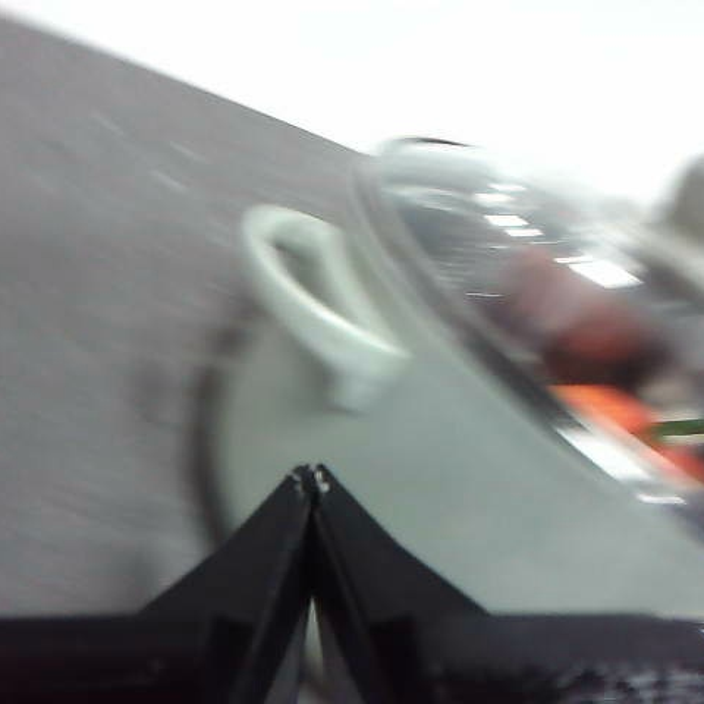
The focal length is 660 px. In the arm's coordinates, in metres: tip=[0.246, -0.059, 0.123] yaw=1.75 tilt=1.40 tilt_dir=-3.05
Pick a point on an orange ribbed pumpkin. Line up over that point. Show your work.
Orange ribbed pumpkin: at (615, 411)
Where the gripper would land: below the picture
Offset right in the picture ≈ 0.134 m
Offset up in the picture ≈ 0.111 m
Picture right, in the arm's axes = (cos(yaw), sin(yaw)) = (cos(1.75), sin(1.75)) = (-0.178, 0.984)
Picture up, in the arm's axes = (-sin(yaw), cos(yaw)) = (-0.984, -0.178)
Move = offset right × picture right + offset up × picture up = 0.134 × (-0.178, 0.984) + 0.111 × (-0.984, -0.178) = (-0.133, 0.112) m
New position = tip + move = (0.246, -0.059) + (-0.133, 0.112) = (0.113, 0.053) m
Distance to move = √((-0.133)² + 0.112²) = 0.174 m
Lined up already (within 0.02 m)? 0.174 ≥ 0.02, so no
